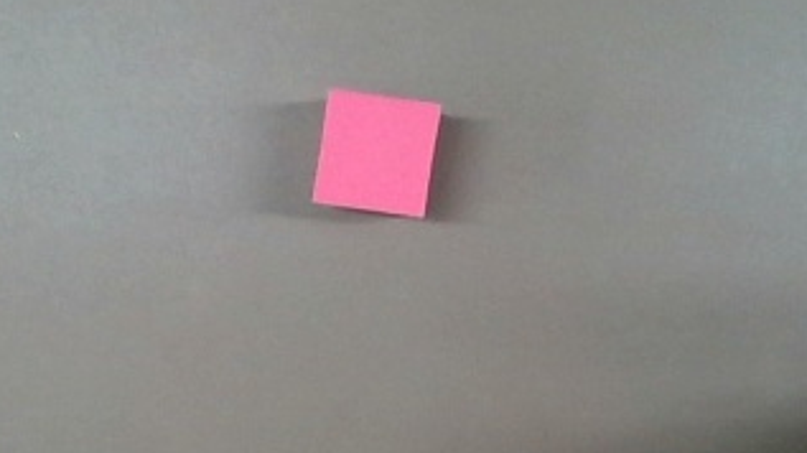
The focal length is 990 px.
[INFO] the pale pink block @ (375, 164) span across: 0.057 metres
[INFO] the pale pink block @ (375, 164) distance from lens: 0.520 metres
